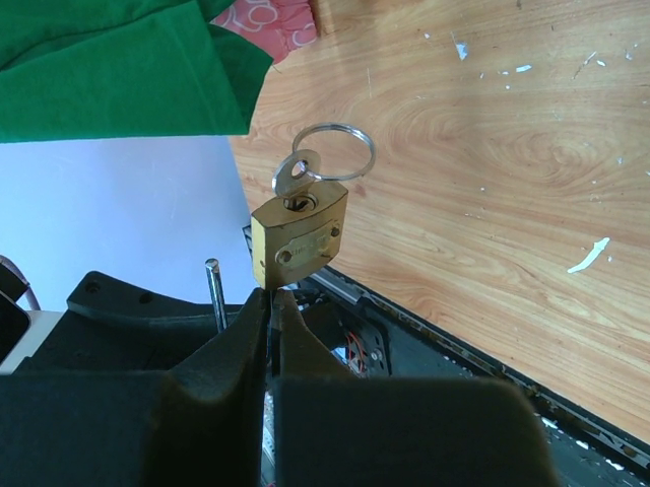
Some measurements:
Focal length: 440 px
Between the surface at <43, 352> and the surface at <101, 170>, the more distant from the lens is the surface at <101, 170>.
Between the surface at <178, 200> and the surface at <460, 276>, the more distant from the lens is the surface at <178, 200>.
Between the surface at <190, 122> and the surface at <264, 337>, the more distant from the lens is the surface at <190, 122>.
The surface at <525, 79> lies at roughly 9.2 inches from the camera.
